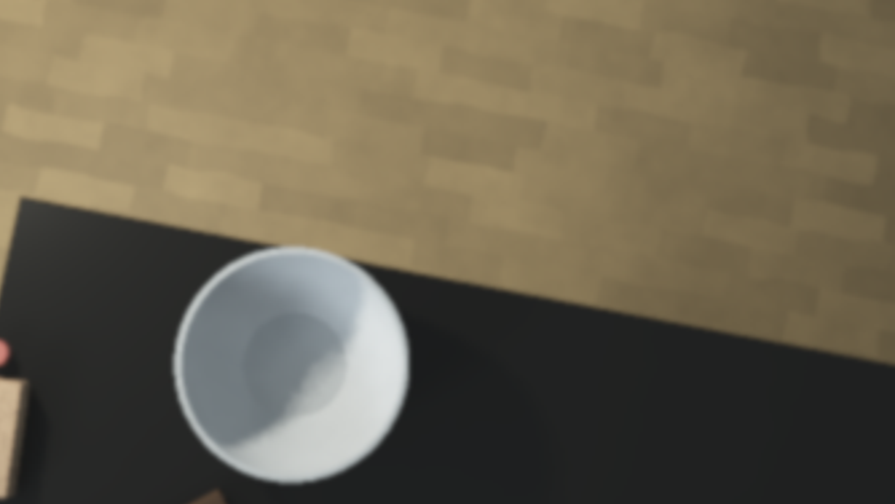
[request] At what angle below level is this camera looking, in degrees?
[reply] 83
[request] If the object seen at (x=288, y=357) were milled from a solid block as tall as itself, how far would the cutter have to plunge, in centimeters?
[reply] 6.2
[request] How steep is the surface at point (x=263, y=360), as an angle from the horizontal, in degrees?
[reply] 0
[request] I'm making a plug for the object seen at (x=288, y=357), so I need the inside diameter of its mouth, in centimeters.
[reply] 15.3
